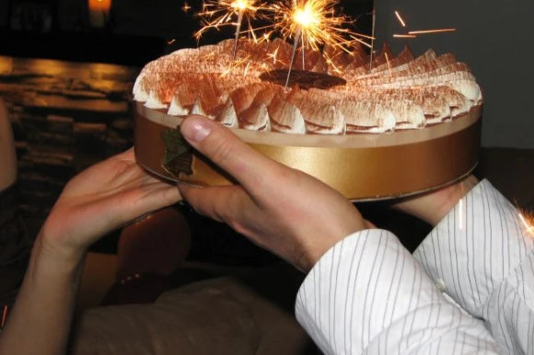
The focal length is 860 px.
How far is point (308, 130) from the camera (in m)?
0.846
